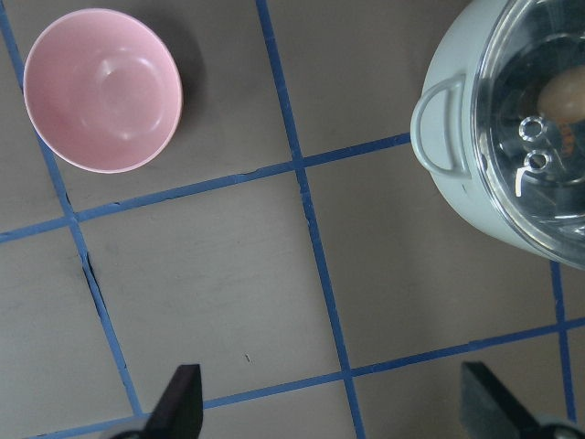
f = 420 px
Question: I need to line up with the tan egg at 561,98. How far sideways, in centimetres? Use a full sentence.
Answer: To line the gripper up with the tan egg at 561,98, it needs to move 21.2 cm right.

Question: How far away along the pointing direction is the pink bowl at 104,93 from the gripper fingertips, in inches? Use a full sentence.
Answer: Looking down the gripper's axis, the fingertips are behind the pink bowl at 104,93 by 10.1 in.

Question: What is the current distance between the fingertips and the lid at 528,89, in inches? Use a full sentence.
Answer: The Euclidean distance from the gripper fingertips to the lid at 528,89 is 13.3 in.

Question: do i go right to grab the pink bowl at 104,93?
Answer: No

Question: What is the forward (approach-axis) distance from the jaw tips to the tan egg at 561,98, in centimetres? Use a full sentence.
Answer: Along where the gripper points, the separation between its tips and the tan egg at 561,98 is 20.9 cm.

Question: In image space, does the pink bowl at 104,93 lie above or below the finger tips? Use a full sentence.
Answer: In the image, the pink bowl at 104,93 is above the finger tips.

